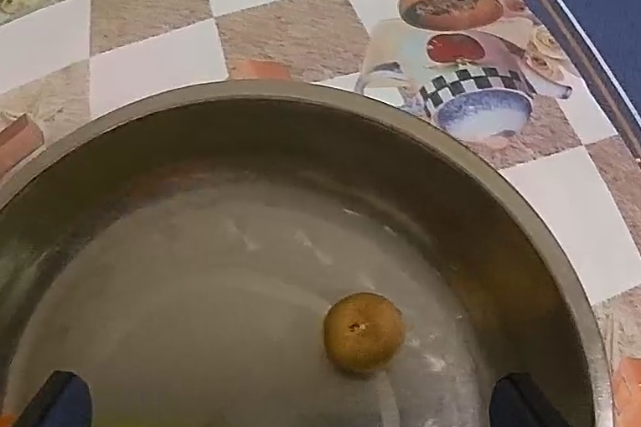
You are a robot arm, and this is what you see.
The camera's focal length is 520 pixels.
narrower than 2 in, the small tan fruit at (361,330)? Yes.
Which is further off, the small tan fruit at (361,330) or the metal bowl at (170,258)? The metal bowl.
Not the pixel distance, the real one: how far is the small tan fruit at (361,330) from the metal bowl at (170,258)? 0.078 m.
